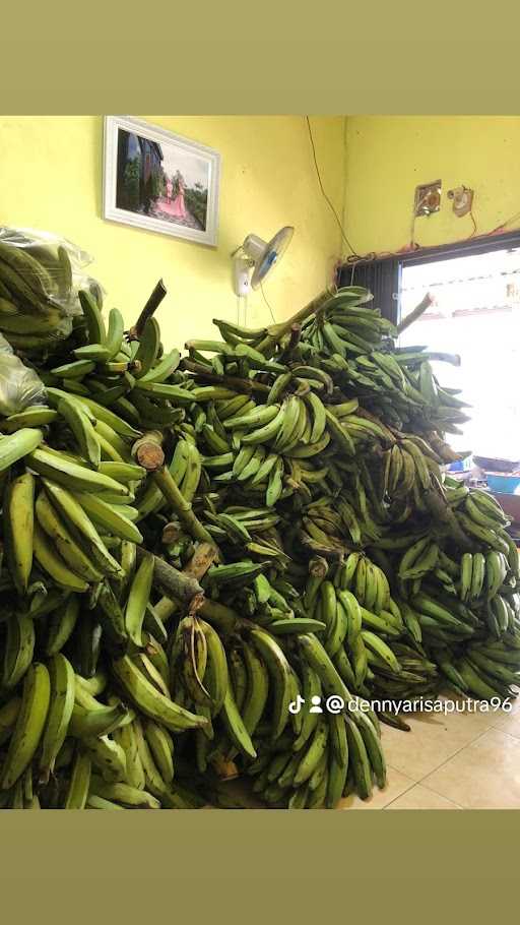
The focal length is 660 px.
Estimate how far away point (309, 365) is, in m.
1.994
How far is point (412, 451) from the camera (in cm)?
198.8
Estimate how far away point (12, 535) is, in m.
1.263
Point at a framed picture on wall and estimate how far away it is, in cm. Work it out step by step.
Position in the image: (159, 180)
Edge pixels: (105, 133), (216, 229)
Size in pixels = √((216 − 105)² + (229 − 133)²) = 147 px
True size ≈ 72.0 cm
Distance = focal length × true size ÷ size in pixels = 660 × 72.0 ÷ 147 = 323.3 cm
